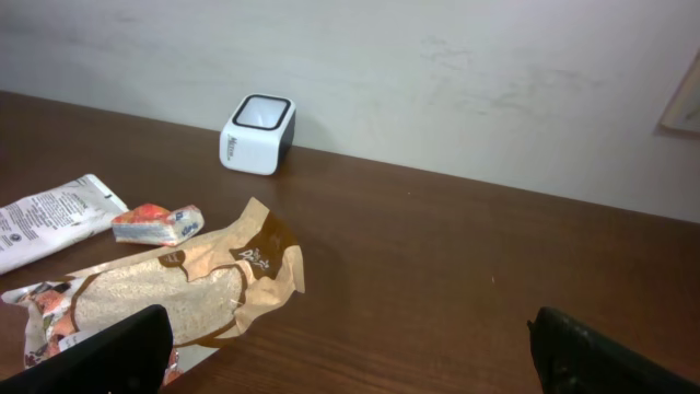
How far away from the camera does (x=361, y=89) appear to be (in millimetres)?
588

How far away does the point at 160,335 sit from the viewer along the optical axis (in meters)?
0.090

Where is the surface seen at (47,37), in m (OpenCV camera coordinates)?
(-0.561, -0.296, 0.660)

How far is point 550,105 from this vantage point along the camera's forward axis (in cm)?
54.1

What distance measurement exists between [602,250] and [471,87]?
0.964ft

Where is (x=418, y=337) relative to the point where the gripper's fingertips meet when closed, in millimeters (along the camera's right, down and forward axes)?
(62, 88, 211)

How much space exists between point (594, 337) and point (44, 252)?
42.0 cm

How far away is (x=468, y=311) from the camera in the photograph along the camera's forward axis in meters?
0.340

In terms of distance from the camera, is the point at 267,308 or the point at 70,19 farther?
the point at 70,19

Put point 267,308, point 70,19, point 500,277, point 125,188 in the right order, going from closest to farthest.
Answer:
1. point 267,308
2. point 500,277
3. point 125,188
4. point 70,19

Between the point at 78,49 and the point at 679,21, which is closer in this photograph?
the point at 679,21

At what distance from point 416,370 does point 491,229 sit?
26.2 cm

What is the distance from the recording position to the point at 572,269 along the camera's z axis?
0.420 meters

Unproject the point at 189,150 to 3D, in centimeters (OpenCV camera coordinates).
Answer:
(-25.8, -7.4, 58.2)

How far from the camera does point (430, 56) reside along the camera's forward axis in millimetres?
545

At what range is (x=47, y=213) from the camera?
341 mm

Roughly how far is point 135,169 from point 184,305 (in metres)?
0.312

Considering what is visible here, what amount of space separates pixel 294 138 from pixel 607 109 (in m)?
0.503

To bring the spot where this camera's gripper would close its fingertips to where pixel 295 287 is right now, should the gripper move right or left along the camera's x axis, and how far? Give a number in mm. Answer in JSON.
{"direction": "left", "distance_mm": 43}

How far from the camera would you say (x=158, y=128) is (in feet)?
2.132

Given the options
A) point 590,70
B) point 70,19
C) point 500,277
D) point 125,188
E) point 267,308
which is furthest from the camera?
point 70,19

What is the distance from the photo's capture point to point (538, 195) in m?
0.590

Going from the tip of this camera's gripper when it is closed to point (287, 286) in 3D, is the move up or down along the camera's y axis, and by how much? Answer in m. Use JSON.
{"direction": "down", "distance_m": 0.043}

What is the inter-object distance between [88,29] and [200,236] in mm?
534

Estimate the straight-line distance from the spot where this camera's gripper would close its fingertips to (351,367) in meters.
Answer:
0.204

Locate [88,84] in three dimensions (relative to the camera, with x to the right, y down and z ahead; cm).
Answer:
(-50.6, -21.7, 68.7)
